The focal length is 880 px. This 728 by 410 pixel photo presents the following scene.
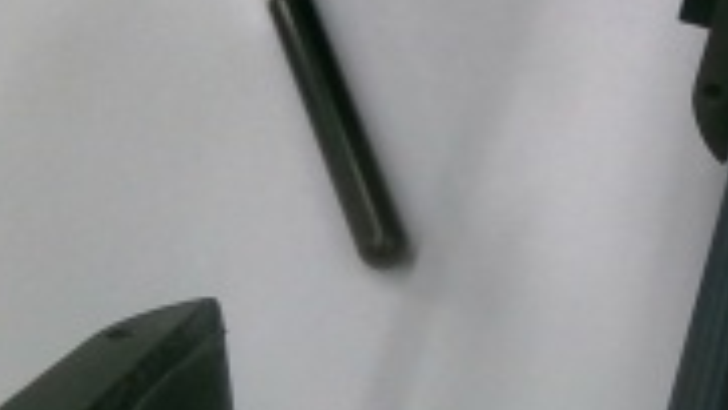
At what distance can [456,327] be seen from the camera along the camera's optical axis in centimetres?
19.3

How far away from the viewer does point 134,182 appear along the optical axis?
0.710 ft

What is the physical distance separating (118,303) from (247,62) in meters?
0.068

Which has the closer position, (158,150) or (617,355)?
(617,355)

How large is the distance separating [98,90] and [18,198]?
0.032 meters

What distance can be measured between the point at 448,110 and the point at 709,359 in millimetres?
124

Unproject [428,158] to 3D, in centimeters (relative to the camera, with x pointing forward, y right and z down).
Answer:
(21.3, 1.6, -1.1)

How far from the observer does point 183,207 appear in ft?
0.697

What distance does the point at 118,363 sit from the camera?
0.267ft

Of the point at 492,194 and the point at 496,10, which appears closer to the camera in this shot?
the point at 492,194

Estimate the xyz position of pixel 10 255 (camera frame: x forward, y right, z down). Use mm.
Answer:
(210, -76, 12)

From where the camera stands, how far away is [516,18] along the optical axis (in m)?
0.231

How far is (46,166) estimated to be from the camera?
220mm

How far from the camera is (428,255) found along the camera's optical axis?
202mm

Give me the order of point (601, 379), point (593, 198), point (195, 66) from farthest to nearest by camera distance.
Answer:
1. point (195, 66)
2. point (593, 198)
3. point (601, 379)

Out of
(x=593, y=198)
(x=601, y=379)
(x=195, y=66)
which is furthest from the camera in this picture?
(x=195, y=66)

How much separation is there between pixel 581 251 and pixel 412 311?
4.2cm

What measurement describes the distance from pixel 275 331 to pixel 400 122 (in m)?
0.060

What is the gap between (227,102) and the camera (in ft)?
0.737

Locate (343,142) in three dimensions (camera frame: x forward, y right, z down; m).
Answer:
(0.207, -0.004, -0.014)

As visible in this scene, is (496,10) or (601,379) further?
(496,10)

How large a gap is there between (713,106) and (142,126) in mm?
141

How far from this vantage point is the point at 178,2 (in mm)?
239
